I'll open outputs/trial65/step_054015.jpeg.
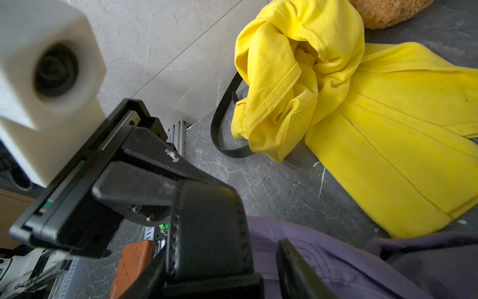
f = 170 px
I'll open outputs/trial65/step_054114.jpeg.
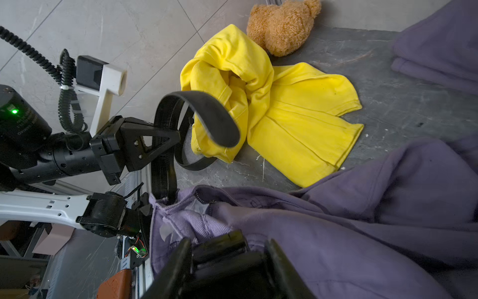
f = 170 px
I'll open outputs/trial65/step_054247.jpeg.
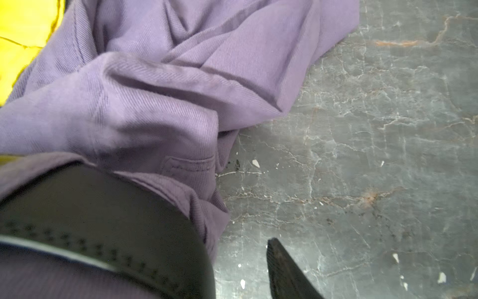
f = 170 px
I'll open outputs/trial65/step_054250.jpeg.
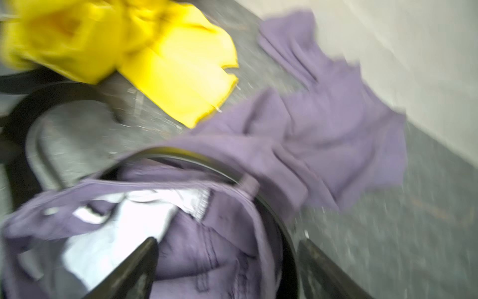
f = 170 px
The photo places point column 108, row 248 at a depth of 0.182 meters.
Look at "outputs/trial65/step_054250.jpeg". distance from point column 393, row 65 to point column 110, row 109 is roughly 0.541 meters
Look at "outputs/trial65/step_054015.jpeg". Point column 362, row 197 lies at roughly 0.238 meters from the camera.
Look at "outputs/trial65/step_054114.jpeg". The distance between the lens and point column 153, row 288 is 0.062 meters.
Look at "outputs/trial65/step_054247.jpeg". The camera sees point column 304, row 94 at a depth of 0.183 meters.
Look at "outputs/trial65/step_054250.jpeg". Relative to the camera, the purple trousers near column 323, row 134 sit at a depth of 0.303 meters.
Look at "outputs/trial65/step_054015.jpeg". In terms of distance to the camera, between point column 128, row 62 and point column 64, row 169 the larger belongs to point column 128, row 62.
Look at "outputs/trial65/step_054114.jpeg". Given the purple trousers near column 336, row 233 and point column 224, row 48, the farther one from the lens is point column 224, row 48.
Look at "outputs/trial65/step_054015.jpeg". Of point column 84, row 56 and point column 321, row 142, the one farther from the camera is point column 321, row 142.
